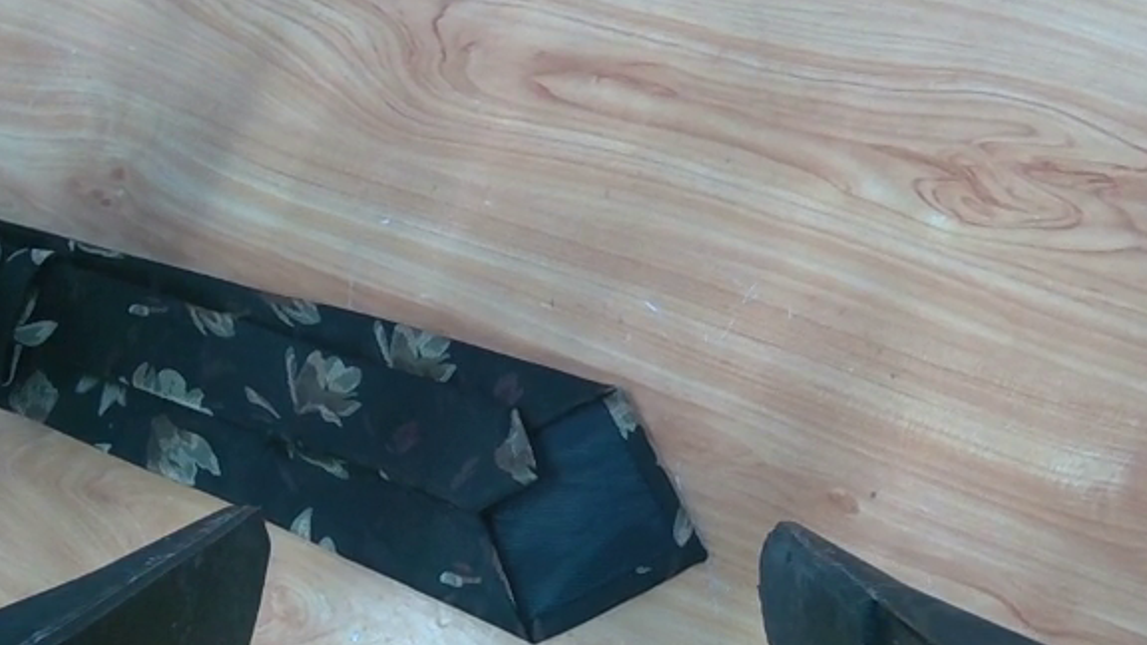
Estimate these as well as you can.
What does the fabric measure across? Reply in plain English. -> Probably around 73 mm.
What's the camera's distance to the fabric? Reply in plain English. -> 255 mm.
